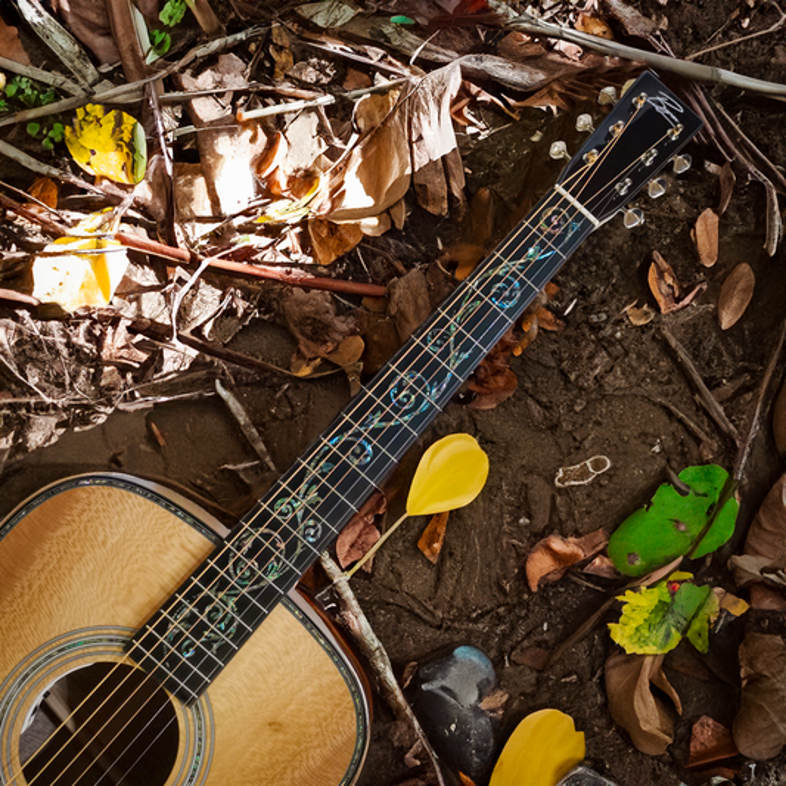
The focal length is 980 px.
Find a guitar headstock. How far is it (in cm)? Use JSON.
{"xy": [628, 149], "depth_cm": 69.9}
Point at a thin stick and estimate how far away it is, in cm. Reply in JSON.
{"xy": [316, 101], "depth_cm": 75.4}
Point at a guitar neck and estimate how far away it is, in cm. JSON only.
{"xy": [404, 401], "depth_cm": 68.9}
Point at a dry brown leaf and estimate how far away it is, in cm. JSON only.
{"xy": [435, 140], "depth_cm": 74.3}
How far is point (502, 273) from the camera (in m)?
0.70
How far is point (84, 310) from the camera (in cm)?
73.7
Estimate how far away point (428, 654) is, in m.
0.75
